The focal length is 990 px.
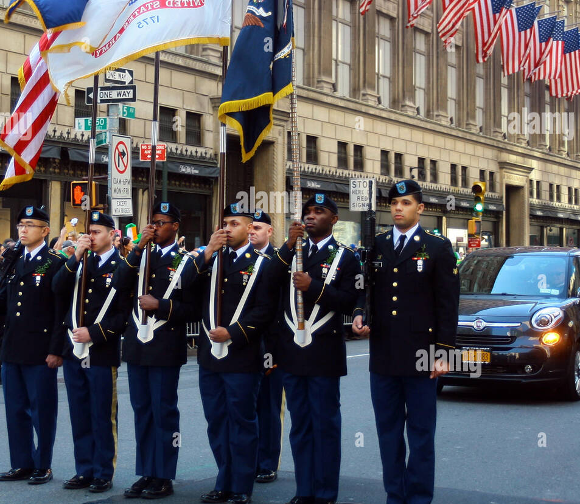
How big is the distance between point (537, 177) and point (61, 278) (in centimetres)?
5022

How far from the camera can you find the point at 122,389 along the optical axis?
1361 cm

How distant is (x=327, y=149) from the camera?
35.0 meters

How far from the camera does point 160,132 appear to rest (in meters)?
27.3

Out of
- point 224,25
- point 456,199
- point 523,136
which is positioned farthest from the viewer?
point 523,136

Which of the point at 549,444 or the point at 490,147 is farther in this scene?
the point at 490,147

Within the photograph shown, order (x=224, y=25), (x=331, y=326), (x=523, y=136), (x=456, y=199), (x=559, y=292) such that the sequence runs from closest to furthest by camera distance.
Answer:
(x=331, y=326) < (x=224, y=25) < (x=559, y=292) < (x=456, y=199) < (x=523, y=136)

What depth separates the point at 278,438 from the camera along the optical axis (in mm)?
8158

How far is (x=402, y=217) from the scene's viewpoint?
6859 mm

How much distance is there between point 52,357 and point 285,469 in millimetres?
2230

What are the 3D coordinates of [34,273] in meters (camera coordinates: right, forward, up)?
(-2.10, 8.09, -0.18)

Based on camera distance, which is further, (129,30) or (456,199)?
(456,199)

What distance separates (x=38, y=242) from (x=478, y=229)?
2007cm

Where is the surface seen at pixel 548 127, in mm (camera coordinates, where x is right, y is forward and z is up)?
(15153, 57947, 7314)

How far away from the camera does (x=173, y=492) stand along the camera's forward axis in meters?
7.41

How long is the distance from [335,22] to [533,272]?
972 inches

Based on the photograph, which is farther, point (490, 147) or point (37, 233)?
point (490, 147)

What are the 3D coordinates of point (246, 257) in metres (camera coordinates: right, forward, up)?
(-0.32, 7.26, -0.04)

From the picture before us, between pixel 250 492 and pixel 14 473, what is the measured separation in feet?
6.82

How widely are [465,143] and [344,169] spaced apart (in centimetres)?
1209

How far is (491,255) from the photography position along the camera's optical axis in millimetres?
13833

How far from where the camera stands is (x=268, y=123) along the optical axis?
780cm

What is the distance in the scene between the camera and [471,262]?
45.2 feet
